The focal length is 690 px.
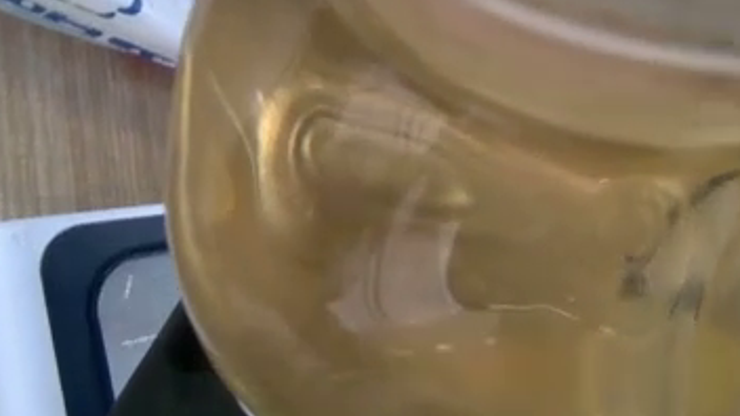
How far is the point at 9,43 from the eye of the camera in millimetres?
235

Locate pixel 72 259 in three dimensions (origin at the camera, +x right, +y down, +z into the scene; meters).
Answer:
(-0.072, 0.012, 0.174)

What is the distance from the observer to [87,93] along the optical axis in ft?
0.820

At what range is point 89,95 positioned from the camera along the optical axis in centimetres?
25.1

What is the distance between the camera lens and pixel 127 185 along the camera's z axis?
25.4cm

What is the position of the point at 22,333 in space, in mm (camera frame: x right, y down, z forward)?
(-79, 28, 165)

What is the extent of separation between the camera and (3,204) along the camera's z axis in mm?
222

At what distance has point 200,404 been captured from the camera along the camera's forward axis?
8.1 cm

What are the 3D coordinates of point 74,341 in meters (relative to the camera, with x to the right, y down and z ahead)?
(-0.069, 0.031, 0.170)

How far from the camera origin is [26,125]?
23.4 cm

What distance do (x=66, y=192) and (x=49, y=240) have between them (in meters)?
0.071

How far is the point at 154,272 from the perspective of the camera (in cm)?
18.6

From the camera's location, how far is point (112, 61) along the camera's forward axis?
0.846 feet
